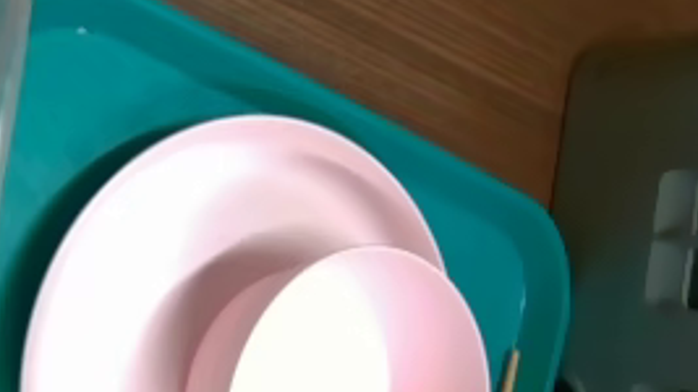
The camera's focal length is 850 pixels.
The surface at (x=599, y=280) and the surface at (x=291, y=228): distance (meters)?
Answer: 0.17 meters
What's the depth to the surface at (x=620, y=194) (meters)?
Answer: 0.42 meters
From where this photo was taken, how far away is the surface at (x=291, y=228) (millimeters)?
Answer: 325 millimeters
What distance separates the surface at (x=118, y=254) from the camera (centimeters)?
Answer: 28 centimeters
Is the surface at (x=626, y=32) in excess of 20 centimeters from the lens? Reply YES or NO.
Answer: YES
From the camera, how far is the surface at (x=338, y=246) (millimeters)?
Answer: 338 millimeters
